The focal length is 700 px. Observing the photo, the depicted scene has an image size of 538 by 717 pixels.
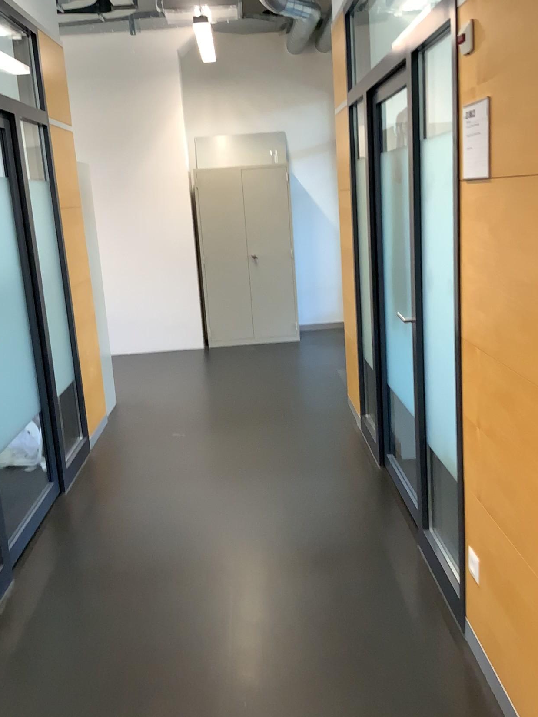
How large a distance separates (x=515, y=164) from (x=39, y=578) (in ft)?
8.31

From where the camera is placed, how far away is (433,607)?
2645 millimetres

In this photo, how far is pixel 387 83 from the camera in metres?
2.96

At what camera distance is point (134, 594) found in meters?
2.87

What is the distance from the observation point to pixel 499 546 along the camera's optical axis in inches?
80.7

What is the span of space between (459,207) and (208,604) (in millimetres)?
1765

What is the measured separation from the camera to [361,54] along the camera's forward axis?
176 inches

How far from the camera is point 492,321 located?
76.5 inches

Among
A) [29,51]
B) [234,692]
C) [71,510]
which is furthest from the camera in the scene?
[29,51]

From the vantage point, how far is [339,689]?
227 centimetres

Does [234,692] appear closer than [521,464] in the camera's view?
No

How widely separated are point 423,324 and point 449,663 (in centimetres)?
126

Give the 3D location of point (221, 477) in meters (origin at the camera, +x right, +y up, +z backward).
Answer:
(-0.27, -0.67, -3.97)

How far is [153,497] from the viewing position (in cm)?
376

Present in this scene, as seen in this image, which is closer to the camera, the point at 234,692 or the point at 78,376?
the point at 234,692

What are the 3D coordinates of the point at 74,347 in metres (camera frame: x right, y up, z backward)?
(-1.20, 0.07, -4.33)

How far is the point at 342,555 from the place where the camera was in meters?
3.05

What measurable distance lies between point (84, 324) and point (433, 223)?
8.98ft

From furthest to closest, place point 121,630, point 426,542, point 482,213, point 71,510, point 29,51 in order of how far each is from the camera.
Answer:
point 29,51 > point 71,510 > point 426,542 > point 121,630 > point 482,213

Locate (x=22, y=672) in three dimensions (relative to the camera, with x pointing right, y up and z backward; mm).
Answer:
(-848, -1084, -2452)

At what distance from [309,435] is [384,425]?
2.55 feet

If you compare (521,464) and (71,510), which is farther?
(71,510)

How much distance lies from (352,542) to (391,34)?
10.2 feet
